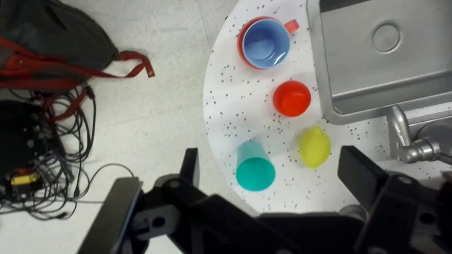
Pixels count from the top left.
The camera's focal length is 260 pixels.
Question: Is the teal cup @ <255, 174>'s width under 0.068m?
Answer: yes

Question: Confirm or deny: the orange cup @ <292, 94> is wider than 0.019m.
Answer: yes

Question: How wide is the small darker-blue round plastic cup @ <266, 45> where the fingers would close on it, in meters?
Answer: 0.052

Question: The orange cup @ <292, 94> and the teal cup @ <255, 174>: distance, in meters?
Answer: 0.105

